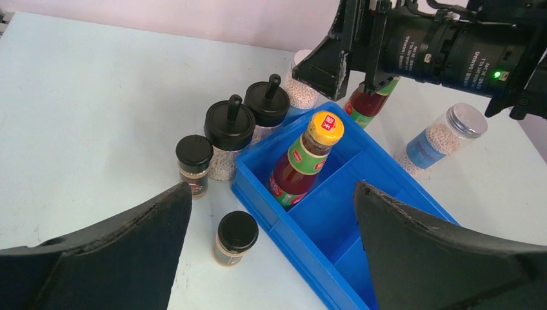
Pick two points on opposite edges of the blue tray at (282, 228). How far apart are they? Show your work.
Actual size ~ 20.9 cm
Edge pixels: (285, 256), (386, 152)
Size in the image = sqrt((386 - 285)**2 + (256 - 152)**2) = 145 px
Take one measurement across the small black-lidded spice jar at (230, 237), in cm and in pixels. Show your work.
Actual size ~ 4.0 cm
Edge pixels: (215, 233), (254, 244)
Size in the image = sqrt((254 - 215)**2 + (244 - 233)**2) = 41 px
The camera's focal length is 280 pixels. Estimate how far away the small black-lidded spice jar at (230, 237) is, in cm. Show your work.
Depth = focal length * actual size / size in the image = 280 * 4.0 / 41 = 27.3 cm
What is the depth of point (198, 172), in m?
0.321
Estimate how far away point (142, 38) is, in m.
0.516
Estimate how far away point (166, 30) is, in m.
0.542
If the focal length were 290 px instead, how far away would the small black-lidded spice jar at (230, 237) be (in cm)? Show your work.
Depth = focal length * actual size / size in the image = 290 * 4.0 / 41 = 28.3 cm
